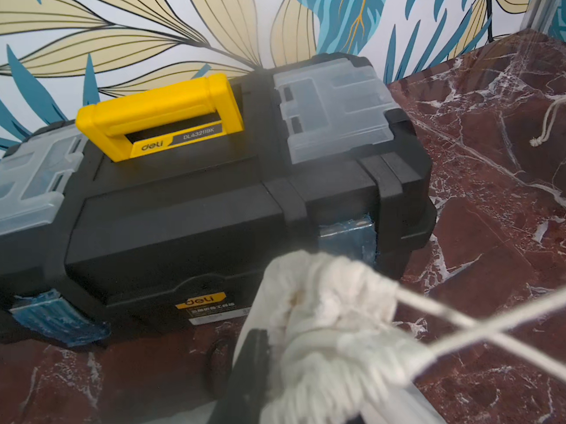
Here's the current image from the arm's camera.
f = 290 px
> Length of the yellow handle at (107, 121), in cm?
Maybe 12.3 centimetres.
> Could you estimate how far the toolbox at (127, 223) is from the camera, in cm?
Depth: 22.3 centimetres.
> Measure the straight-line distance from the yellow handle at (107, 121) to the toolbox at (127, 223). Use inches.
Straight line: 3.0 inches.
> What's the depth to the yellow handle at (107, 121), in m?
Depth: 0.230 metres.
